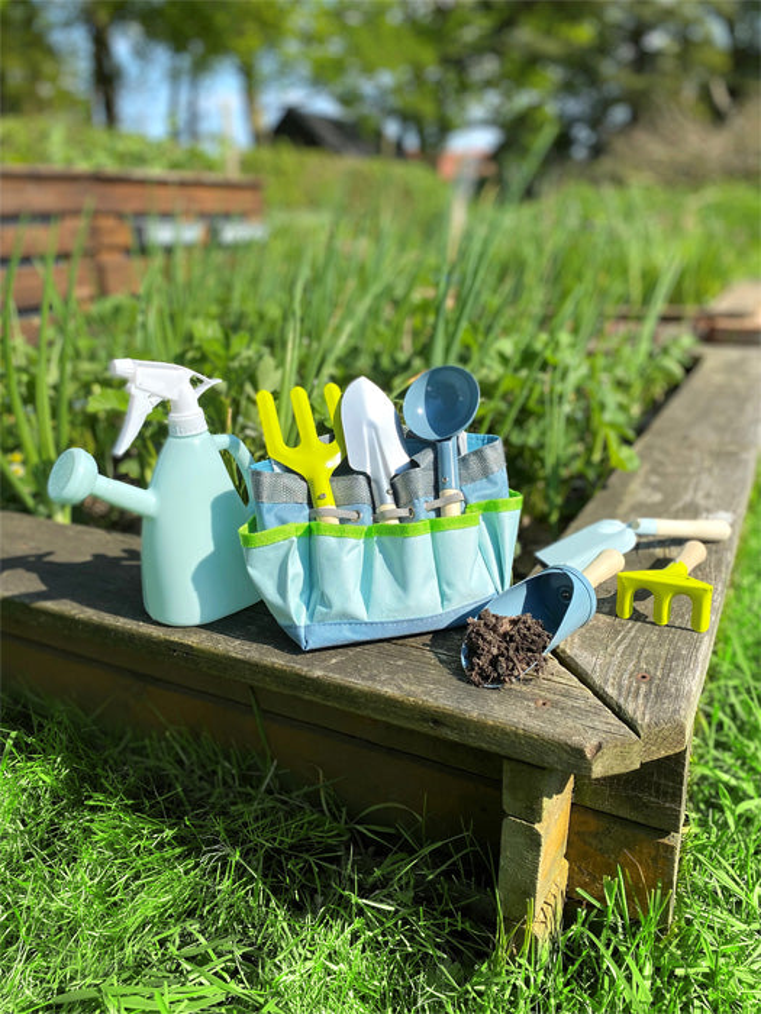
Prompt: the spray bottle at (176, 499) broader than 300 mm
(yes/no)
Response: No.

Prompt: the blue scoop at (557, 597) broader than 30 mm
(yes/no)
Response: Yes.

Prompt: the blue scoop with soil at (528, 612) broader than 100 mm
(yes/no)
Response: No.

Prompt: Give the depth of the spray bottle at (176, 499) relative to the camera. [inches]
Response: The depth is 38.6 in.

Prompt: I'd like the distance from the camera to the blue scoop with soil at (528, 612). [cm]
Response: The camera is 97.1 cm from the blue scoop with soil at (528, 612).

